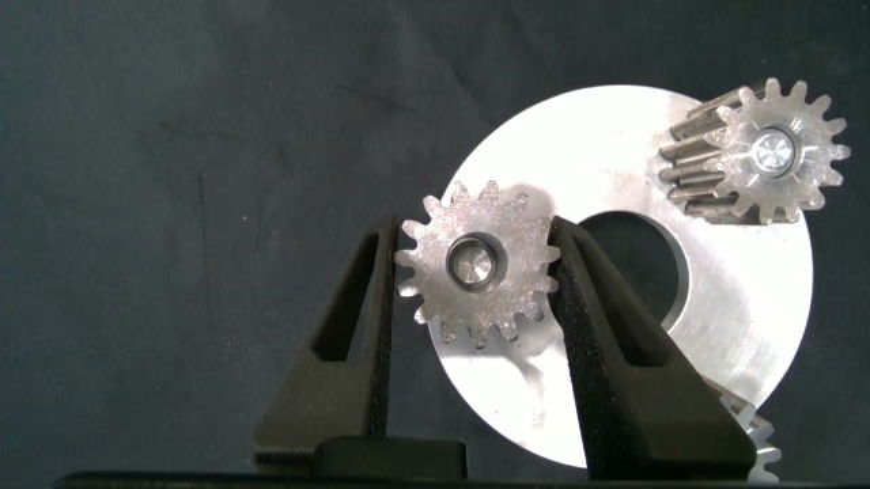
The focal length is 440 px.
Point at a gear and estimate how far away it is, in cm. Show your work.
Position in the image: (481, 253)
Opposite edges: (475, 202), (481, 347)
Size in the image = √((481 − 475)² + (347 − 202)²) = 145 px
Real size ≈ 3.6 cm
Distance = focal length × real size ÷ size in the image = 440 × 3.6 ÷ 145 = 10.9 cm
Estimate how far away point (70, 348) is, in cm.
16.9
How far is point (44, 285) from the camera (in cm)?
16.9
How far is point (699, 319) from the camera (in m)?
0.161
